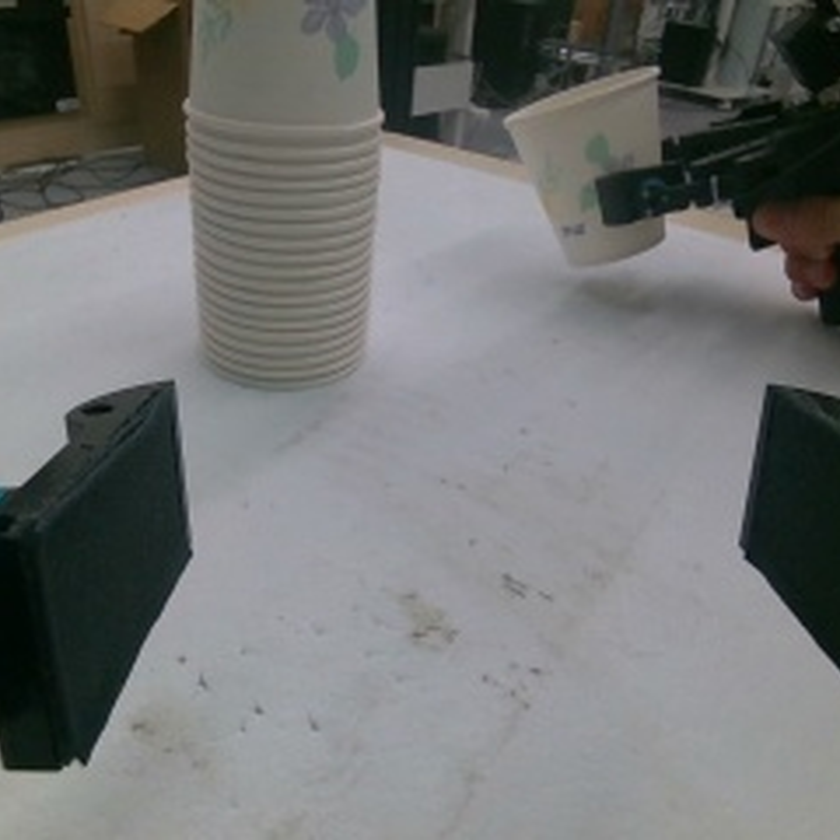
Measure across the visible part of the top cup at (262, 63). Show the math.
Real span ≈ 6.1 cm
Edges: (194, 63), (376, 63)
Span in the image = 376 - 194 = 182 px
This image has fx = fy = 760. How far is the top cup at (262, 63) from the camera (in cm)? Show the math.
Distance = focal length × real span / span in the image = 760 × 6.1 / 182 = 25.5 cm
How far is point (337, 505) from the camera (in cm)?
24.9
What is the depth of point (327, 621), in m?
0.209
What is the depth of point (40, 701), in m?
0.069
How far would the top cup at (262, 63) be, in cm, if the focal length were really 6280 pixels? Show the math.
Distance = focal length × real span / span in the image = 6280 × 6.1 / 182 = 210.5 cm
